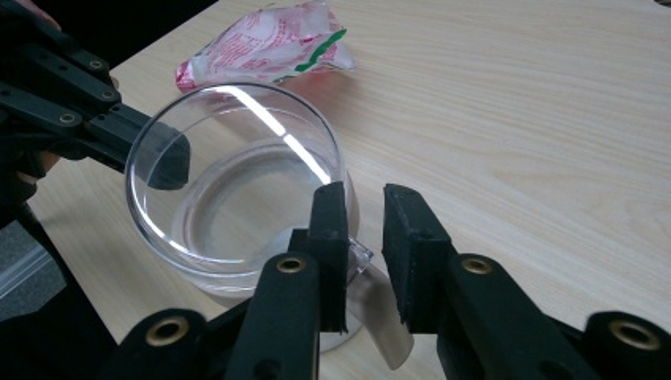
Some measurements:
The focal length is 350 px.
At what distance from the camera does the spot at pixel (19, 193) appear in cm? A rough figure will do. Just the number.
21

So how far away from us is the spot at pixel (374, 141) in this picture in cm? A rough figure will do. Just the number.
28

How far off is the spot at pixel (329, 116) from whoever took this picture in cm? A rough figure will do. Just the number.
31

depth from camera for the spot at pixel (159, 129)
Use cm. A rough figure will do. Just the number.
15

